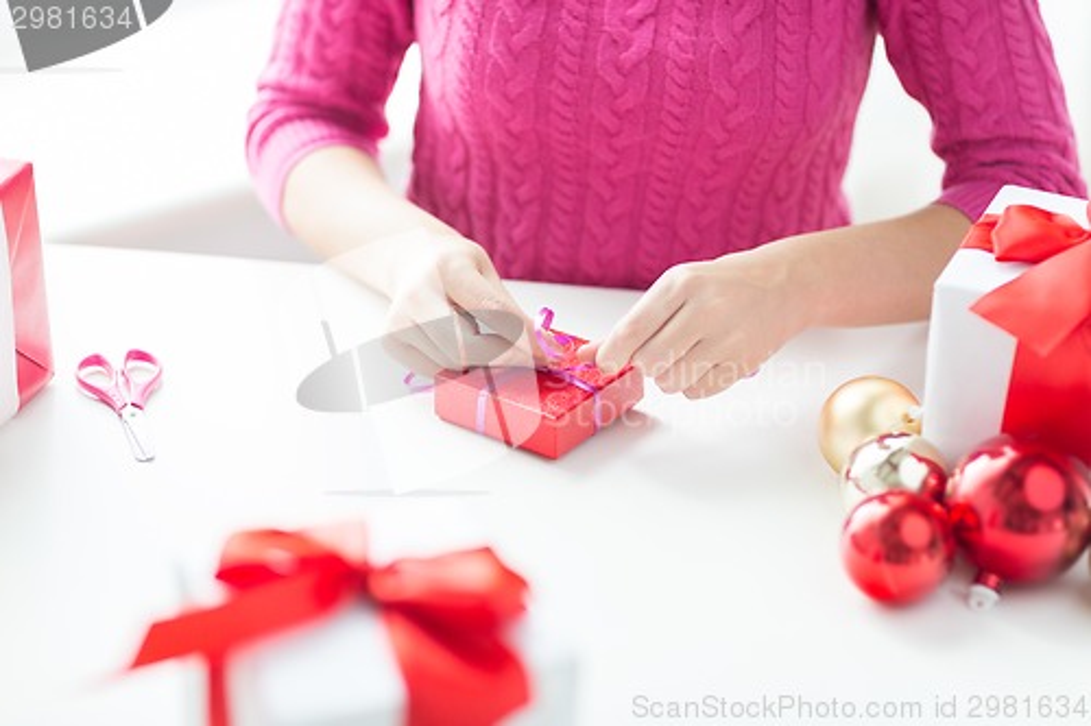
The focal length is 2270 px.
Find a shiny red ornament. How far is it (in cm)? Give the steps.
Position in the image: (897, 546)
Edges: (841, 552), (952, 539)
Size in the image = √((952 - 841)² + (552 - 539)²) = 112 px
Physical size ≈ 6.0 cm
Depth = focal length × physical size / size in the image = 2270 × 6.0 / 112 = 121.6 cm
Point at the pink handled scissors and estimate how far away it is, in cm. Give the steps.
Position in the image: (125, 393)
Edges: (103, 356), (153, 456)
Size in the image = √((153 - 103)² + (456 - 356)²) = 112 px
Physical size ≈ 7.2 cm
Depth = focal length × physical size / size in the image = 2270 × 7.2 / 112 = 145.9 cm
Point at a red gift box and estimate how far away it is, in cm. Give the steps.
Position in the image: (537, 402)
Edges: (435, 404), (642, 395)
Size in the image = √((642 - 435)² + (404 - 395)²) = 207 px
Physical size ≈ 12.8 cm
Depth = focal length × physical size / size in the image = 2270 × 12.8 / 207 = 140.4 cm
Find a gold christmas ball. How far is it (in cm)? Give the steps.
Position in the image: (893, 467)
Edges: (841, 476), (945, 463)
Size in the image = √((945 - 841)² + (476 - 463)²) = 105 px
Physical size ≈ 5.9 cm
Depth = focal length × physical size / size in the image = 2270 × 5.9 / 105 = 127.6 cm
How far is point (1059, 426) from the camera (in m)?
1.28
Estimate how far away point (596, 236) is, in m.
1.67
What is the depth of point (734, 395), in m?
1.46
